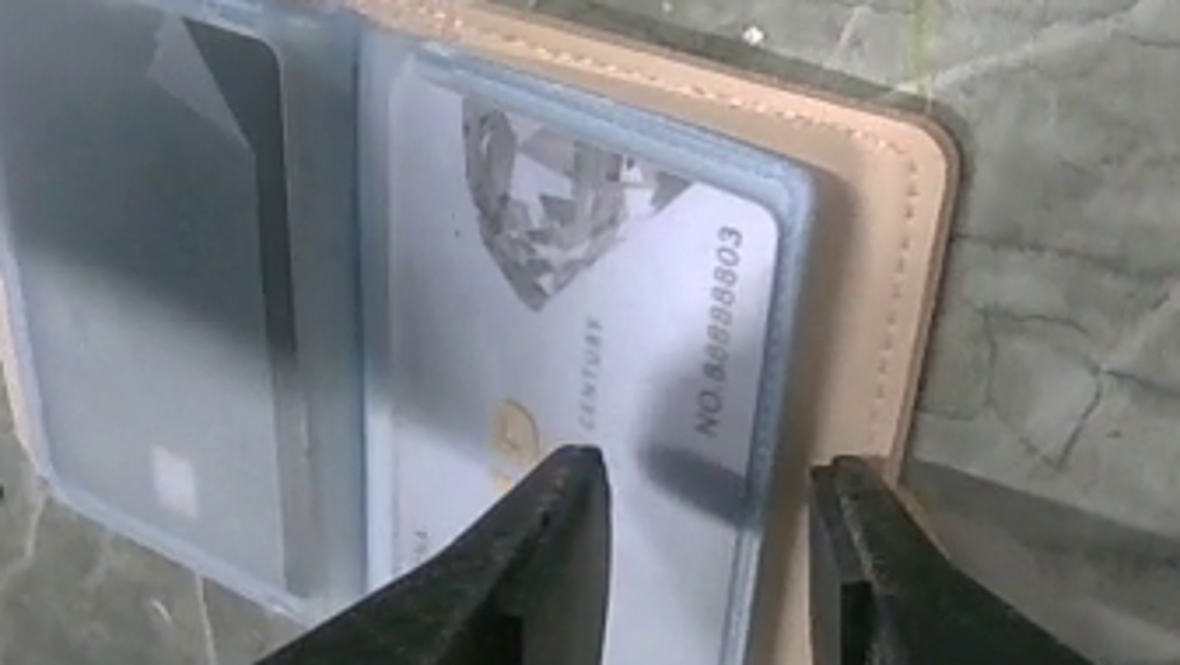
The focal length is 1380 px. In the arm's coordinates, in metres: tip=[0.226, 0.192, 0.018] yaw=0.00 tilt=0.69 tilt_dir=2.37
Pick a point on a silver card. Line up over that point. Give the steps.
Silver card: pixel (579, 323)
Going straight down, the gripper lands at: (744, 458)
Gap right in the picture ≈ -0.021 m
Gap up in the picture ≈ 0.011 m
Picture right, in the arm's axes = (cos(yaw), sin(yaw)) = (cos(0.00), sin(0.00)) = (1.000, 0.000)
Picture up, in the arm's axes = (-sin(yaw), cos(yaw)) = (0.000, 1.000)
Move = gap right × picture right + gap up × picture up = -0.021 × (1.000, 0.000) + 0.011 × (0.000, 1.000) = (-0.021, 0.011) m
Target = tip + move = (0.226, 0.192) + (-0.021, 0.011) = (0.205, 0.203) m
Length of the move = √((-0.021)² + 0.011²) = 0.024 m
Lined up before the move (within 0.02 m)? 0.024 ≥ 0.02, so no
